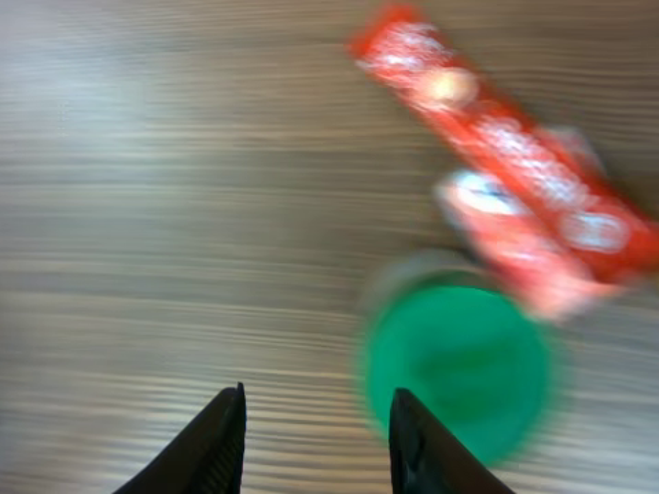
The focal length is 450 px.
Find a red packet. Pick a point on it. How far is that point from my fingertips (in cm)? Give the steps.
Where the fingertips would meet: pixel (315, 409), depth ≈ 9.5 cm
Red packet: pixel (621, 244), depth ≈ 18.5 cm
Ahead = object depth − fingertip depth = 18.5 − 9.5 = 9.0 cm
Right of the fingertips ≈ 12.8 cm
Down from the fingertips ≈ -3.5 cm
Straight-line distance = √(ahead² + right² + down²) = √(9.0² + 12.8² + (-3.5)²) = 16.0 cm
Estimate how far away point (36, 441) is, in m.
0.281
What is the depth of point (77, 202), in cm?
25.1
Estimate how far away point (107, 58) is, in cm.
23.6
